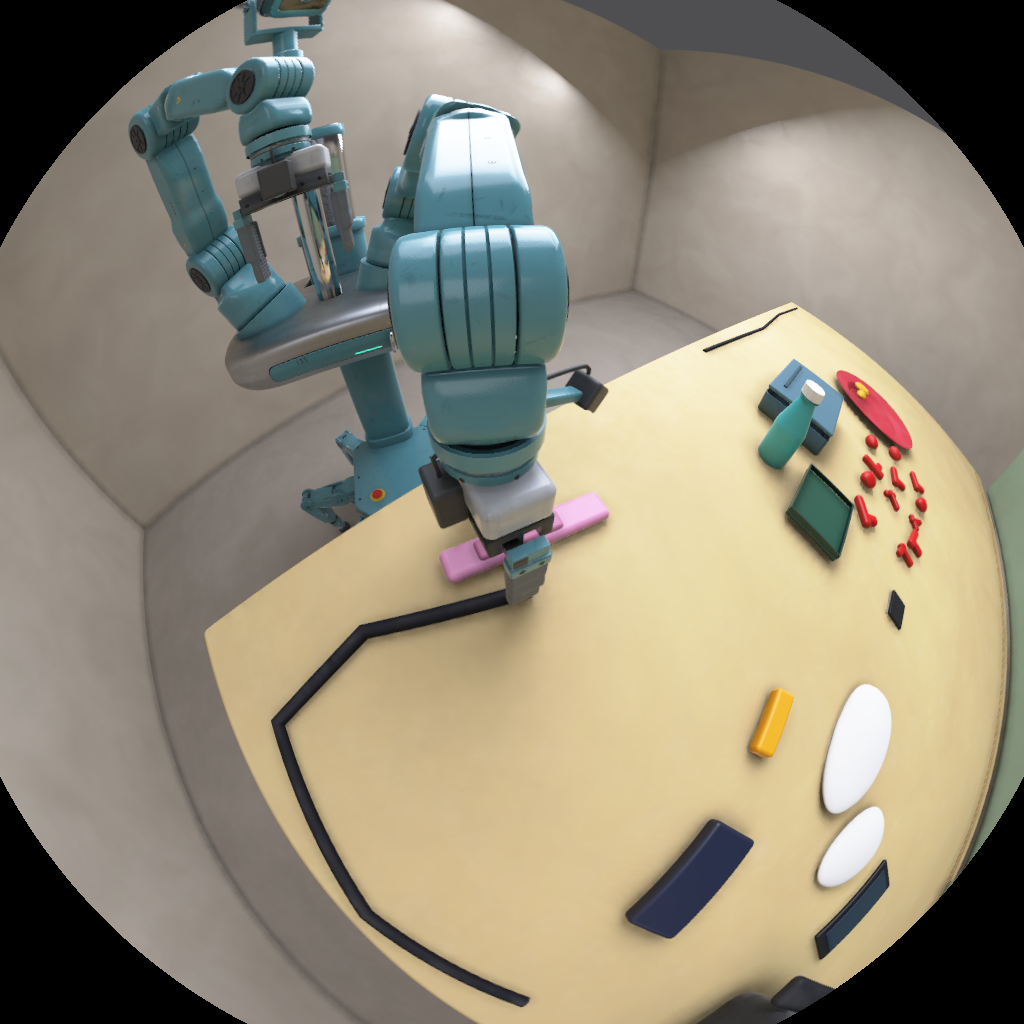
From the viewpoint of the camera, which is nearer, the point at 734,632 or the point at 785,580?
the point at 734,632

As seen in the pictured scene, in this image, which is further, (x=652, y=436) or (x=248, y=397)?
(x=248, y=397)

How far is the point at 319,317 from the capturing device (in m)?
0.468

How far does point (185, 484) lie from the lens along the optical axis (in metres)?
1.321

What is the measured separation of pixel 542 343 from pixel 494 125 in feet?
0.609

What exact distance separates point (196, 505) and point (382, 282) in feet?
5.552

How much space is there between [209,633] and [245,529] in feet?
4.149

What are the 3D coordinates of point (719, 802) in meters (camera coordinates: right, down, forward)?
(0.185, 0.260, 0.193)

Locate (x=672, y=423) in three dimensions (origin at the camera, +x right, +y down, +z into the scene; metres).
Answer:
(0.231, -0.127, 0.453)

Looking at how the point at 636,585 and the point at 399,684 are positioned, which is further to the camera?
the point at 636,585

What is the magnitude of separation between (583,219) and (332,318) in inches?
92.45

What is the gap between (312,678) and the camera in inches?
10.07

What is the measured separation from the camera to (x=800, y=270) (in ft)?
4.502

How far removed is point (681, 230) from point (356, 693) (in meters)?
3.272

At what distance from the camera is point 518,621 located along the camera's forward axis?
30.2 cm

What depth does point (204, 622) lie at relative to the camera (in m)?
0.974

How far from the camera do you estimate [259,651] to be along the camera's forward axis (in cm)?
27.2

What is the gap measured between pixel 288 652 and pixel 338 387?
182.4cm

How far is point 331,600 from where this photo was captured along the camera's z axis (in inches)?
12.17

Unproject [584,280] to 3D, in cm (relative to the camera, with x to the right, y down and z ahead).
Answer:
(57.0, -182.1, 227.5)

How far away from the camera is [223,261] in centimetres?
33.7

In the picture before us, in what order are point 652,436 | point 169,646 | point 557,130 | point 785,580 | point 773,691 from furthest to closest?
point 557,130 > point 169,646 > point 652,436 > point 785,580 > point 773,691

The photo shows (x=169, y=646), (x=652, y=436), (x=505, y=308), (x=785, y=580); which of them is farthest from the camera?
(x=169, y=646)
